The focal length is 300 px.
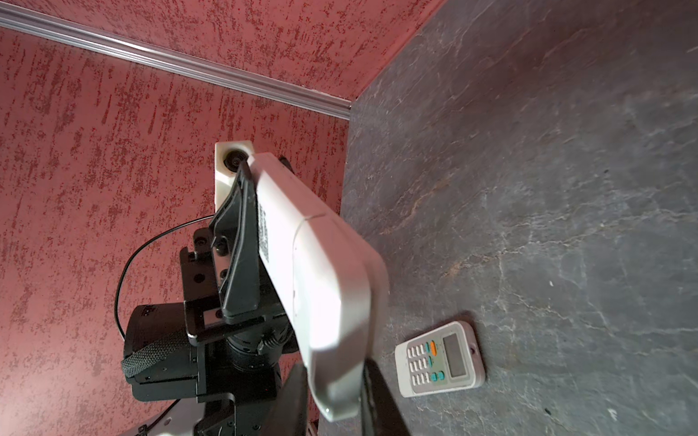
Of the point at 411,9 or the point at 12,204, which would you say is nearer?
the point at 411,9

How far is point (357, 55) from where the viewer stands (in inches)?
24.05

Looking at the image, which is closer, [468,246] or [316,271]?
[316,271]

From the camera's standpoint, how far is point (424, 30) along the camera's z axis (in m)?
0.48

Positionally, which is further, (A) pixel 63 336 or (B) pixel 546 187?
(A) pixel 63 336

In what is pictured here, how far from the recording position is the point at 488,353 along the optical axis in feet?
0.98

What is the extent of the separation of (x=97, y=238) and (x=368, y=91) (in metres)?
0.64

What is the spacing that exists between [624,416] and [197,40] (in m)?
0.78

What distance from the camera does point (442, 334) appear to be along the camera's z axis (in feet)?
1.09

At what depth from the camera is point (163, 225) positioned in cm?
63.8

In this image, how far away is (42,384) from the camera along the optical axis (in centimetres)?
54.4

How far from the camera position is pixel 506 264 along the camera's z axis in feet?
0.96

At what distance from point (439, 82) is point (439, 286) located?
9.99 inches

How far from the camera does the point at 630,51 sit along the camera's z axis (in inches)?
8.65

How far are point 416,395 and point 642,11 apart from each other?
1.230 feet

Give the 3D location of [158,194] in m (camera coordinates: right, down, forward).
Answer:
(-0.417, -0.048, 0.638)

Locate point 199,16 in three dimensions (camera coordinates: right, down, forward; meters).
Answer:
(-0.280, -0.351, 0.536)

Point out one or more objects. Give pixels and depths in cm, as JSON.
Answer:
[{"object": "remote control", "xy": [313, 269], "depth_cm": 9.2}]
